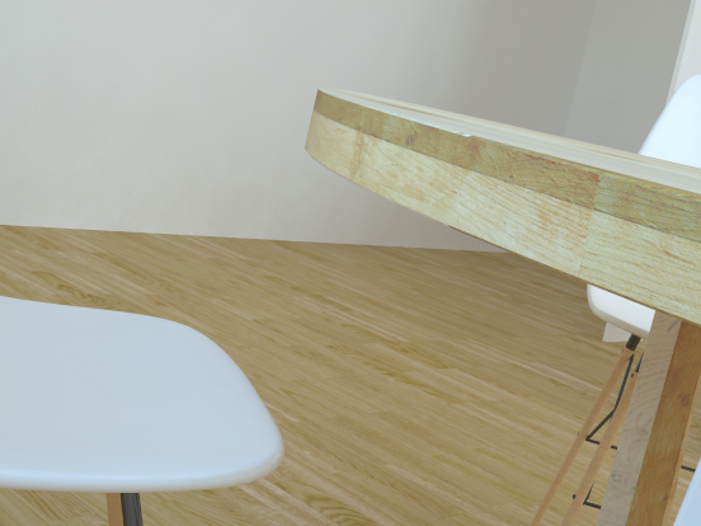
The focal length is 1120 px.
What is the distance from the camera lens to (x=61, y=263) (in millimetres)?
3367

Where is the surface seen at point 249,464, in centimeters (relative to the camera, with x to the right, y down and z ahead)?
(-7, 13, 77)

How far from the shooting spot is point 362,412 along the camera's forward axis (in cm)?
261

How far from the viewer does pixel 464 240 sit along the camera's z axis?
563 cm

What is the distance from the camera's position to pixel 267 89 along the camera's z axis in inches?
173

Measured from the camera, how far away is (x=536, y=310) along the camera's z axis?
4.43 meters

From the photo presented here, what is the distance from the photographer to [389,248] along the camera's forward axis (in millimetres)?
5149

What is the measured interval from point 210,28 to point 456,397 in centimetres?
186

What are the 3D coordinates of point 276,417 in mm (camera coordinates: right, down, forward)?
(-158, 324, 2436)

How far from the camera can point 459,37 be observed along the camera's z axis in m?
5.16

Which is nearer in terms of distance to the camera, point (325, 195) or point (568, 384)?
point (568, 384)

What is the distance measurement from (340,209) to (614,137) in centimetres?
176

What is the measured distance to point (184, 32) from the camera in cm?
402

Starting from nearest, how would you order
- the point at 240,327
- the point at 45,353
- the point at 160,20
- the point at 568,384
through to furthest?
1. the point at 45,353
2. the point at 240,327
3. the point at 568,384
4. the point at 160,20

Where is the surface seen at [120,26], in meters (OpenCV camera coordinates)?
(-0.79, -0.81, 3.81)

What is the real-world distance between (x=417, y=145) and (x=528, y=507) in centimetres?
154

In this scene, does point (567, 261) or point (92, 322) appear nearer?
point (567, 261)

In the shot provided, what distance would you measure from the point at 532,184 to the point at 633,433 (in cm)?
56

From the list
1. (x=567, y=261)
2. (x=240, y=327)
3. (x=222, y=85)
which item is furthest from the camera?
(x=222, y=85)

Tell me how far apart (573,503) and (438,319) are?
6.89ft

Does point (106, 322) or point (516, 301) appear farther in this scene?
point (516, 301)

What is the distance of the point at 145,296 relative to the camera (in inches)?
126

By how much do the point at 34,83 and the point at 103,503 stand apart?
2.15 metres
